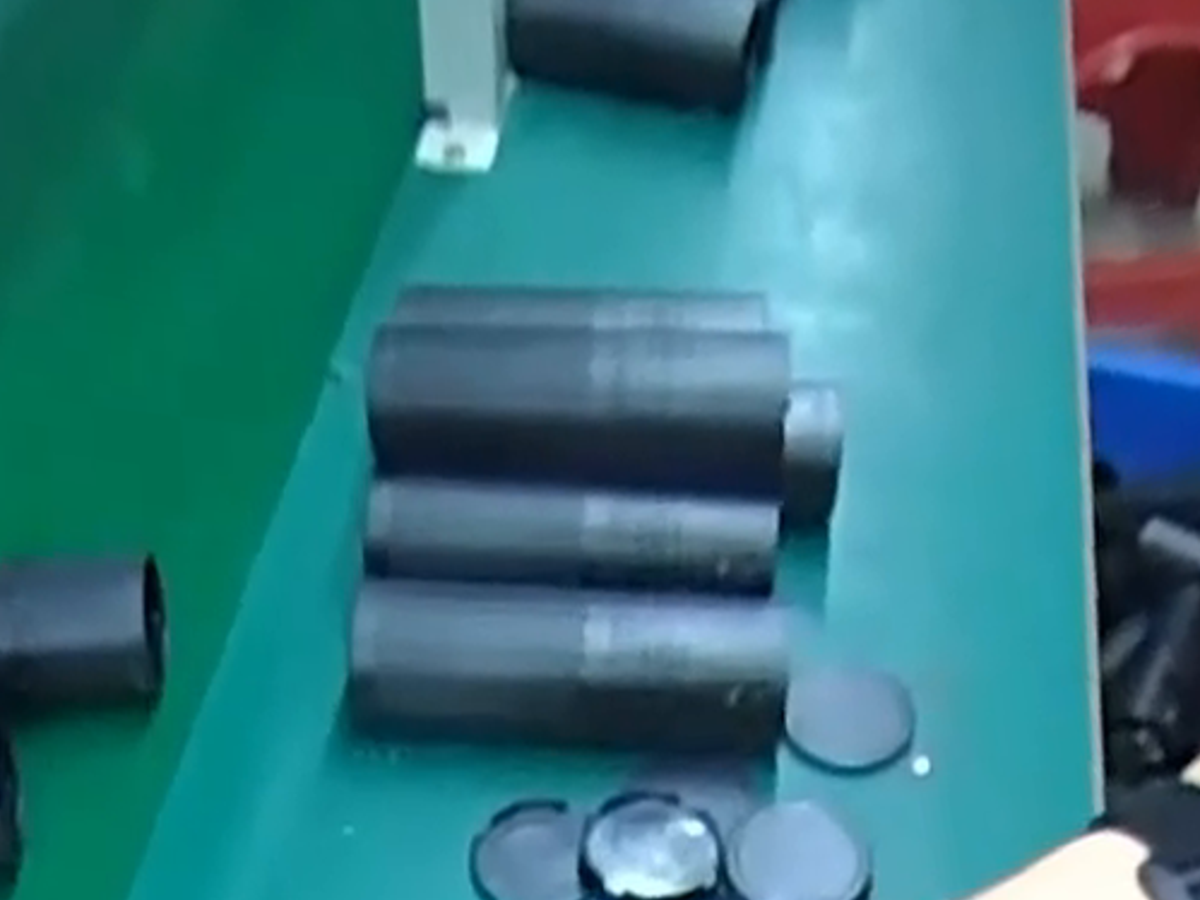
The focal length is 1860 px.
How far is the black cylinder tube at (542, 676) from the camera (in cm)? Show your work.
Opposite edges: (348, 655), (790, 679)
Real size ≈ 16.7 cm
Apparent size = √((790 - 348)² + (679 - 655)²) = 443 px
Depth = focal length × real size / apparent size = 1860 × 16.7 / 443 = 70.1 cm
